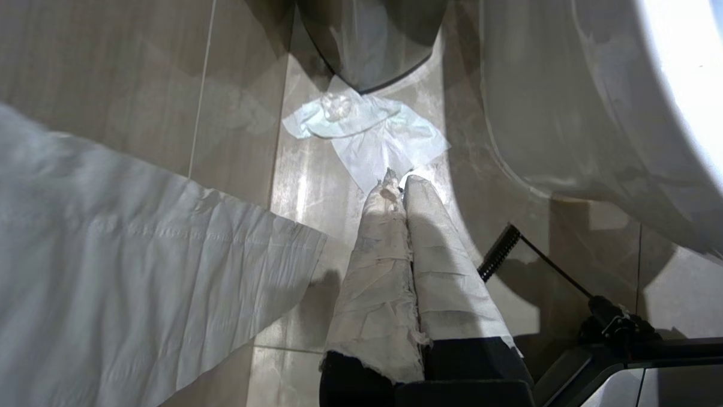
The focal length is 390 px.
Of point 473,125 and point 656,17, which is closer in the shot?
point 656,17

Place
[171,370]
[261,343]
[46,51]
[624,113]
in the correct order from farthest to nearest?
1. [261,343]
2. [624,113]
3. [46,51]
4. [171,370]

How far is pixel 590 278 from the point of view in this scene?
2.072 feet

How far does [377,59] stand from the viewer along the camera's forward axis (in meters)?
0.556

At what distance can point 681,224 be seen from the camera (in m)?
0.269

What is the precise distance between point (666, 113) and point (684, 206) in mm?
61

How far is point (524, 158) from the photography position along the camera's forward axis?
23.76 inches

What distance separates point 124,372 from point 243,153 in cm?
38.1

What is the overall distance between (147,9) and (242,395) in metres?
0.537

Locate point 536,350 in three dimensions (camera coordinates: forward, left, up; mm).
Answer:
(620, -282, -239)

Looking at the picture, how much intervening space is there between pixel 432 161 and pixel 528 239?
204 millimetres

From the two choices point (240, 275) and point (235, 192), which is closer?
point (240, 275)

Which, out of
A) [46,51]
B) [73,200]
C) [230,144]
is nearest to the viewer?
[73,200]

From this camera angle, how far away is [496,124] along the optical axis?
63.4 centimetres

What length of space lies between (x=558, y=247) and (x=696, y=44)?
1.526 feet

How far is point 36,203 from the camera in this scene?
0.097 m

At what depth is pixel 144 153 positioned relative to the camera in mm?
305

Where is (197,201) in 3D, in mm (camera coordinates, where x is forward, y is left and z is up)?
(180, 77, 1)

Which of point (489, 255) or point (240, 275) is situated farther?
point (489, 255)

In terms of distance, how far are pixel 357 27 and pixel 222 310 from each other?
14.13 inches

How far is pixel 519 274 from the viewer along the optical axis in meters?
0.632

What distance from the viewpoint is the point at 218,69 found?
407 millimetres

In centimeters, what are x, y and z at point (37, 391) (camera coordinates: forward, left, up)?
(10.7, 9.1, -5.3)
